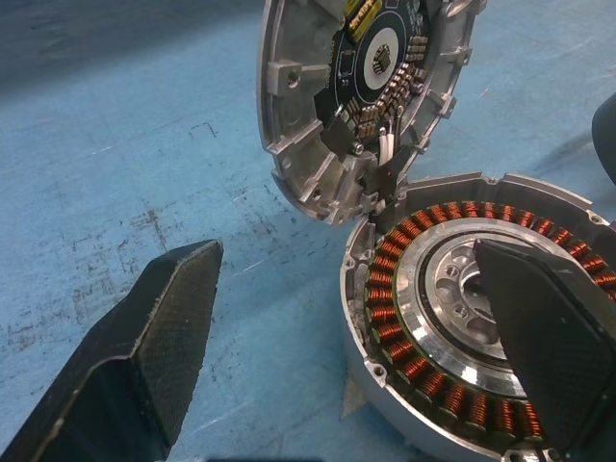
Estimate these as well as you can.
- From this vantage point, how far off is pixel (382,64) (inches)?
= 4.6
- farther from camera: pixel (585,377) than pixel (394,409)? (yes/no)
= no
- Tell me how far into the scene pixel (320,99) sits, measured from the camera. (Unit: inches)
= 4.1
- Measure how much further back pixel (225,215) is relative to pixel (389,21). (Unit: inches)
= 2.8
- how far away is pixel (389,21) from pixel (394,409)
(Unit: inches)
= 4.2
